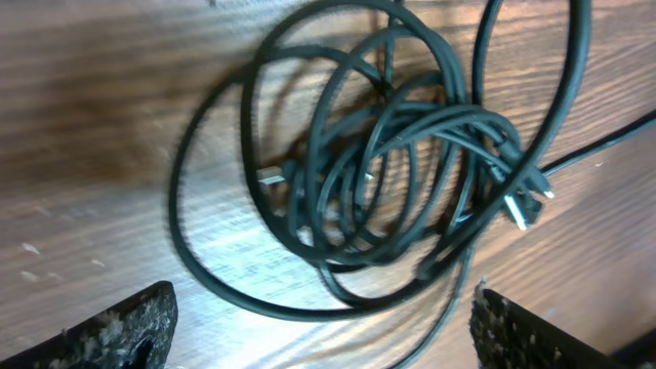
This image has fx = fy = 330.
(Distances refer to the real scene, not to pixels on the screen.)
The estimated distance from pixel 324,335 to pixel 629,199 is 0.23 m.
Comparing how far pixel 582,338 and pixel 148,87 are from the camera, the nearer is pixel 148,87.
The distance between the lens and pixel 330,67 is 0.13 m.
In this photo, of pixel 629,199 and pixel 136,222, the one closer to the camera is pixel 136,222.
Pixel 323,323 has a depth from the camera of 0.17 m.
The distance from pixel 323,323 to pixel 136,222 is 0.10 m.
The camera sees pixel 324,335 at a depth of 0.17 m.
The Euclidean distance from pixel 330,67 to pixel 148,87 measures 0.06 m.
